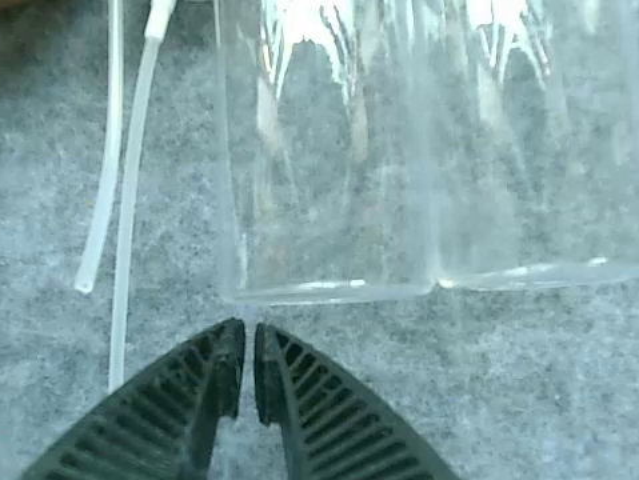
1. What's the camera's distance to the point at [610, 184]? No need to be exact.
14 cm.
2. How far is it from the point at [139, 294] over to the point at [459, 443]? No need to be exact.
The distance is about 8 cm.
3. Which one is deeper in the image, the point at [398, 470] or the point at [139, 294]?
The point at [139, 294] is farther.
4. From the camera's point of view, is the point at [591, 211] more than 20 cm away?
No.
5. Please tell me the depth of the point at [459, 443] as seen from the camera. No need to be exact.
The depth is 14 cm.
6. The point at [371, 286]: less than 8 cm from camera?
No.
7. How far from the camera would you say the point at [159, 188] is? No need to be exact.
Depth: 14 cm.
